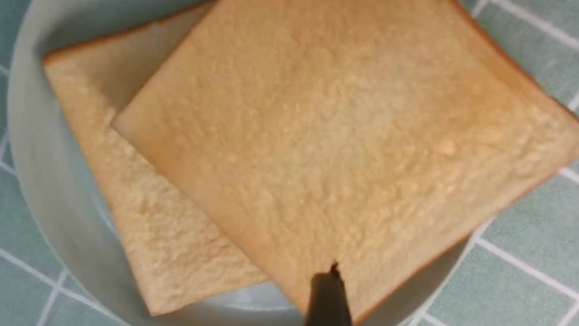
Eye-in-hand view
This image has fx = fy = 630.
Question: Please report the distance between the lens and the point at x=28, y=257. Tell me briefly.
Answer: Looks like 0.288 m.

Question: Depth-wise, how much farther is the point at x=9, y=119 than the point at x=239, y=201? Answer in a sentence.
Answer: The point at x=9, y=119 is 0.033 m farther back.

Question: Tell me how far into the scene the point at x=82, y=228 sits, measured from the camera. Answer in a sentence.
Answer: Its depth is about 0.274 m.

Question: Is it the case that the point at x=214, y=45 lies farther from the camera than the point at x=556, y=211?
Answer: Nope

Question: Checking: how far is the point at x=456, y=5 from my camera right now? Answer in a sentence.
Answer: It's roughly 0.191 m from the lens.

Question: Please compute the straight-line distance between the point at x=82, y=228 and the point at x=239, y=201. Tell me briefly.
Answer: Roughly 0.095 m.

